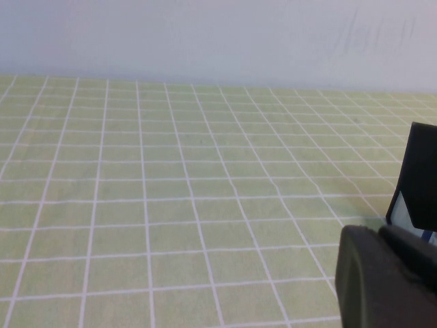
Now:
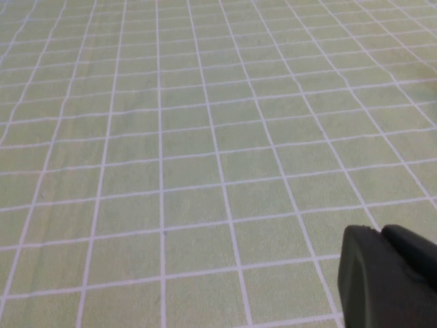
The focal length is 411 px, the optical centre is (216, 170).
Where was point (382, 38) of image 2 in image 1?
[311, 151]
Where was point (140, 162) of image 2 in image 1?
[66, 259]
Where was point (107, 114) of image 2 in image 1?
[38, 203]
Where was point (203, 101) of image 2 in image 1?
[140, 197]
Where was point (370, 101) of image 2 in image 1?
[298, 211]
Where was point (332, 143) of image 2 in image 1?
[261, 251]
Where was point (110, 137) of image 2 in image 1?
[37, 228]
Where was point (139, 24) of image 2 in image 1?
[86, 112]
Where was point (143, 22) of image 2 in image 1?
[91, 110]
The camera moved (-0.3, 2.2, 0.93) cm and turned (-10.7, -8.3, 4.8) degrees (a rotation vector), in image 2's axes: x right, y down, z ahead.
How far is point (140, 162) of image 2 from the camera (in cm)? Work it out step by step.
In image 1: (66, 259)
Lens distortion: small
With the camera's turn undone = (66, 259) rotated by (10.7, 8.3, -4.8) degrees = (138, 188)
Parallax in y = 188 - 162 = 26 px
Pixels from centre = 188 - 170 = 18 px
Depth = (focal length · move down - pixels from centre · move ahead) / parallax = (411 · 2.2 - 18 · 0.93) / 26 = (904.2 - 16.74) / 26 = 887.46 / 26 = 34.1 cm
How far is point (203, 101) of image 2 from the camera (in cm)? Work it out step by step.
In image 1: (140, 197)
Lens distortion: small
With the camera's turn undone = (140, 197) rotated by (10.7, 8.3, -4.8) degrees = (200, 124)
Parallax in y = 124 - 101 = 23 px
Pixels from centre = 124 - 170 = -46 px
Depth = (focal length · move down - pixels from centre · move ahead) / parallax = (411 · 2.2 - (-46) · 0.93) / 23 = (904.2 - (-42.78)) / 23 = 946.98 / 23 = 41.2 cm
